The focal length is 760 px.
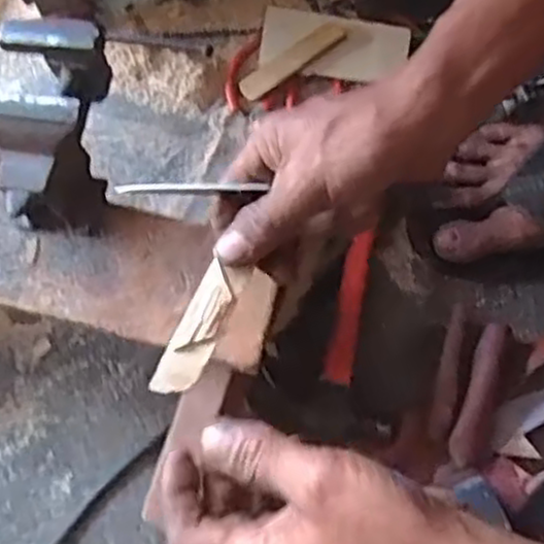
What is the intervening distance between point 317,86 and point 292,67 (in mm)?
27

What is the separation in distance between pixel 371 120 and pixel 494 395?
26.9 centimetres

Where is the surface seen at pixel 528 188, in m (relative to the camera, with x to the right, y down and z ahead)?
(0.196, -0.064, 0.565)

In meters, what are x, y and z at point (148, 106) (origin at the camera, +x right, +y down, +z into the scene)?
(-0.105, -0.142, 0.640)

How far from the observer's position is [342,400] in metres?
0.555

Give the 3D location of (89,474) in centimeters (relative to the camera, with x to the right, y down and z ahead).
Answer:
(-12.8, 14.0, 57.0)

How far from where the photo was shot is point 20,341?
1.939 feet

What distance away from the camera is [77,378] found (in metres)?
0.587

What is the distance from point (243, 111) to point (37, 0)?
0.190 m

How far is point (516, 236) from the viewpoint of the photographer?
0.566 metres

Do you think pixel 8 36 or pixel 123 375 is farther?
pixel 123 375

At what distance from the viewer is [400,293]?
0.597 meters

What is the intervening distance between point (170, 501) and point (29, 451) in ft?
0.769

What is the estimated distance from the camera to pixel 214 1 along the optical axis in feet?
2.113

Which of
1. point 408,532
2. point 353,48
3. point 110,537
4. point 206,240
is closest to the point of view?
point 408,532

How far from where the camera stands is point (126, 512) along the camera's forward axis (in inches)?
22.16

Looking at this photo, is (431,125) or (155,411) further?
(155,411)

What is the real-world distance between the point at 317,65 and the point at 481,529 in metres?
0.412

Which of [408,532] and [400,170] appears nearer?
[408,532]

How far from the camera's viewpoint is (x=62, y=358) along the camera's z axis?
0.590 m

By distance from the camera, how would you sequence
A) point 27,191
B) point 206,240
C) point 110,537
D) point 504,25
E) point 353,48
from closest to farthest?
point 504,25
point 27,191
point 206,240
point 110,537
point 353,48

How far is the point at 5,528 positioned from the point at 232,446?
11.05 inches

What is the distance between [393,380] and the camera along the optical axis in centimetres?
59.1
